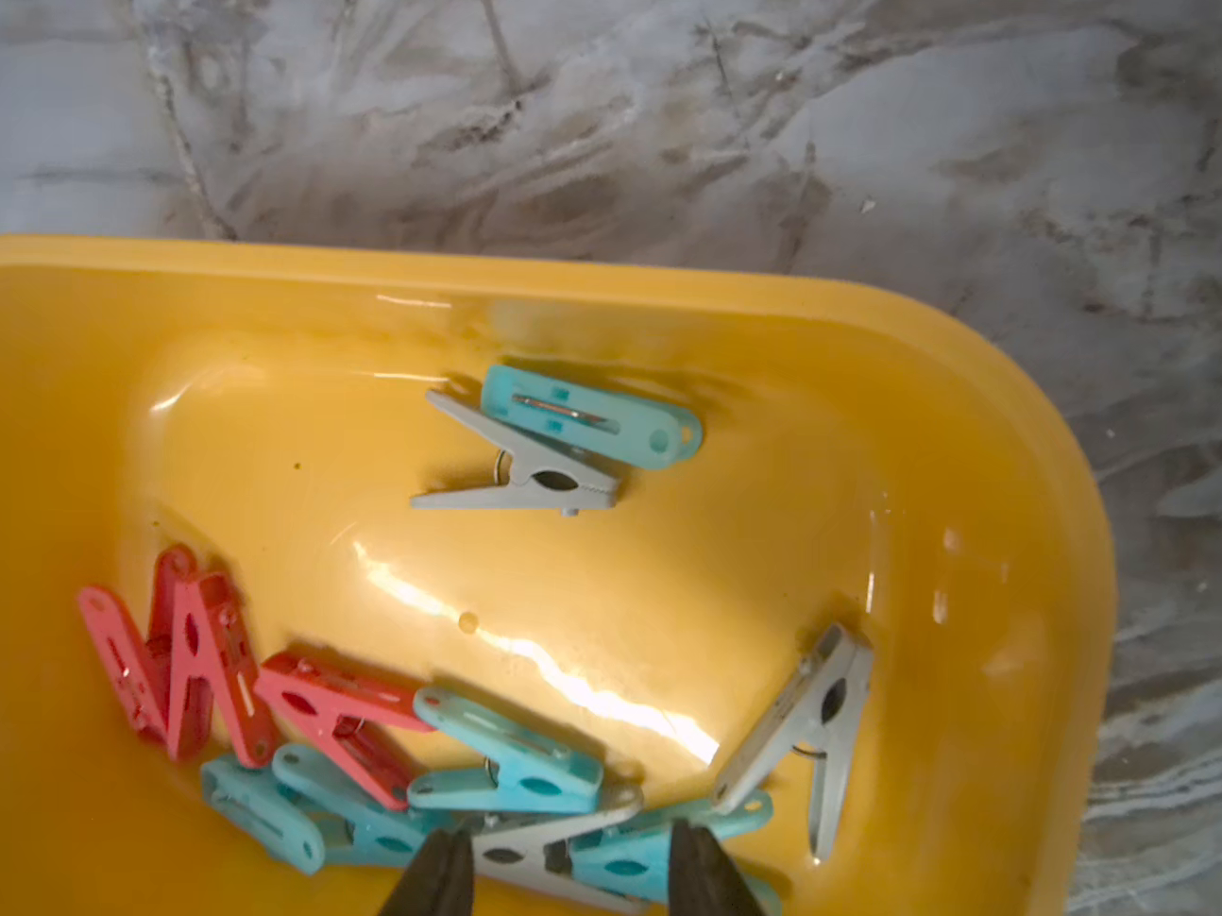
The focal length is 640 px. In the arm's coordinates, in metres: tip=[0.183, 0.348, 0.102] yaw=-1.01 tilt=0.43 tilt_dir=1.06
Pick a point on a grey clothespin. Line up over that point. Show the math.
Grey clothespin: pixel (815, 717)
Where the gripper would land: (642, 668)
Error right in the image ≈ 0.044 m
Error up in the image ≈ -0.005 m
Image right, in the arm's axes = (cos(yaw), sin(yaw)) = (cos(-1.01), sin(-1.01)) = (0.532, -0.847)
Image up, in the arm's axes = (-sin(yaw), cos(yaw)) = (0.847, 0.532)
Move = error right * image right + error up * image up = 0.044 * (0.532, -0.847) + (-0.005) * (0.847, 0.532) = (0.019, -0.040) m
Target = tip + move = (0.183, 0.348) + (0.019, -0.040) = (0.202, 0.308) m
Length of the move = sqrt(0.019^2 + (-0.040)^2) = 0.044 m
Lined up already (within 0.02 m)? 0.044 >= 0.02, so no
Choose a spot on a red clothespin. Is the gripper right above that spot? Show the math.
Red clothespin: pixel (330, 701)
Where the gripper would land: (642, 668)
Error right in the image ≈ -0.087 m
Error up in the image ≈ -0.010 m
Image right, in the arm's axes = (cos(yaw), sin(yaw)) = (cos(-1.01), sin(-1.01)) = (0.532, -0.847)
Image up, in the arm's axes = (-sin(yaw), cos(yaw)) = (0.847, 0.532)
Move = error right * image right + error up * image up = -0.087 * (0.532, -0.847) + (-0.010) * (0.847, 0.532) = (-0.055, 0.068) m
Target = tip + move = (0.183, 0.348) + (-0.055, 0.068) = (0.128, 0.416) m
Length of the move = sqrt((-0.055)^2 + 0.068^2) = 0.087 m
Lined up (within 0.02 m)? 0.087 >= 0.02, so no
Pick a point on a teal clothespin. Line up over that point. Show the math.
Teal clothespin: pixel (538, 775)
Where the gripper would land: (642, 668)
Error right in the image ≈ -0.027 m
Error up in the image ≈ -0.026 m
Image right, in the arm's axes = (cos(yaw), sin(yaw)) = (cos(-1.01), sin(-1.01)) = (0.532, -0.847)
Image up, in the arm's axes = (-sin(yaw), cos(yaw)) = (0.847, 0.532)
Move = error right * image right + error up * image up = -0.027 * (0.532, -0.847) + (-0.026) * (0.847, 0.532) = (-0.036, 0.009) m
Target = tip + move = (0.183, 0.348) + (-0.036, 0.009) = (0.147, 0.357) m
Length of the move = sqrt((-0.036)^2 + 0.009^2) = 0.037 m
Lined up already (within 0.02 m)? 0.037 >= 0.02, so no
